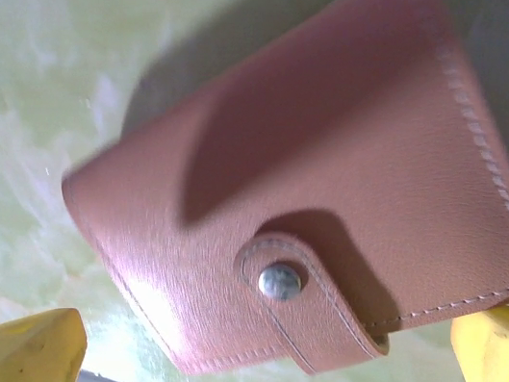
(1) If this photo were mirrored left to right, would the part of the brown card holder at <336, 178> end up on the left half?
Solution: yes
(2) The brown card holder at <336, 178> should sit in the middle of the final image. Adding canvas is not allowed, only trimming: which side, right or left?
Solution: left
